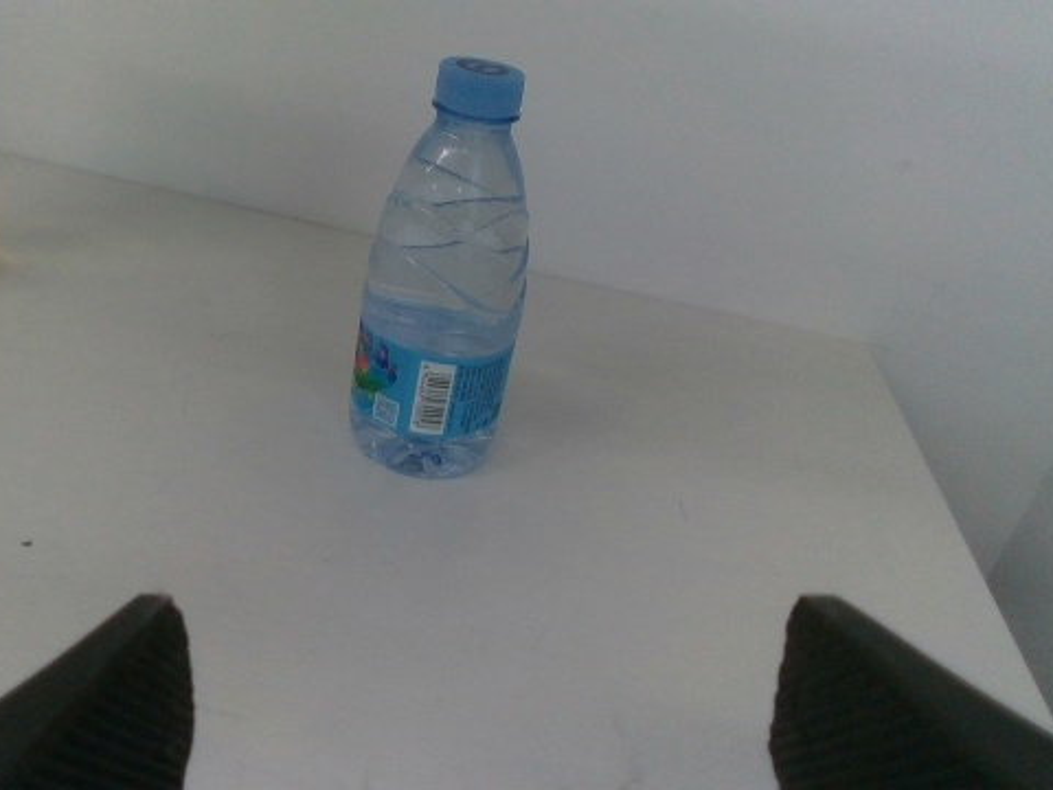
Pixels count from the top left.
Set the gripper width for the blue cap: how wide is it in m? Number only.

0.030

